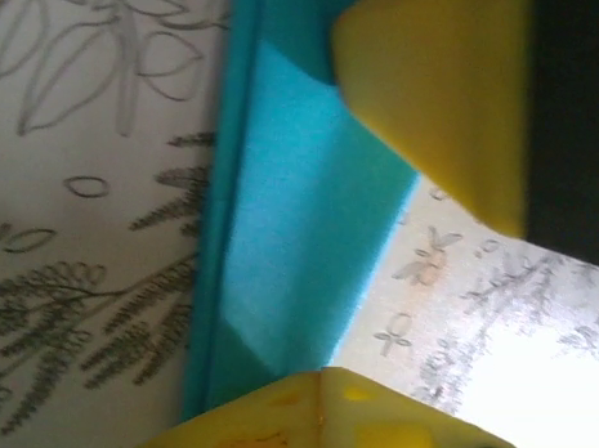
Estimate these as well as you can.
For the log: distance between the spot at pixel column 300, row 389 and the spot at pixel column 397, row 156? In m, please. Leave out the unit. 0.046
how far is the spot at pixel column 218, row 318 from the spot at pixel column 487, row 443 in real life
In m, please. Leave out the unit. 0.045
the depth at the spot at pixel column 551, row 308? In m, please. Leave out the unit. 0.144
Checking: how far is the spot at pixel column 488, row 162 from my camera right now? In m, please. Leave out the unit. 0.060
